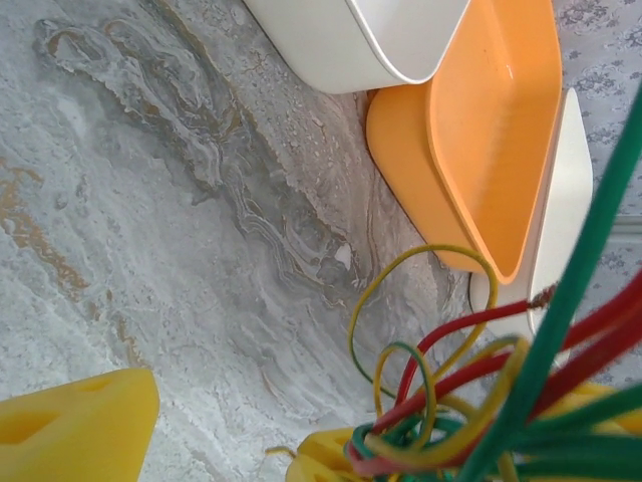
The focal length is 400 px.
- To center the white tray at (344, 45) on the gripper's axis, what sideways and vertical motion is required (centimetres)? Answer in JSON. Positive means left and down.
- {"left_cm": -0.7, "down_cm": -7.6}
- The distance from the gripper fingertips to the orange tray at (459, 141) is what (centimetres)? Answer in JSON.
- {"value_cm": 41.4}
- Along the direction of approach, how far does the white tray at (344, 45) lie ahead of the tips (centimetres)? Answer in JSON.
- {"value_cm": 17.1}
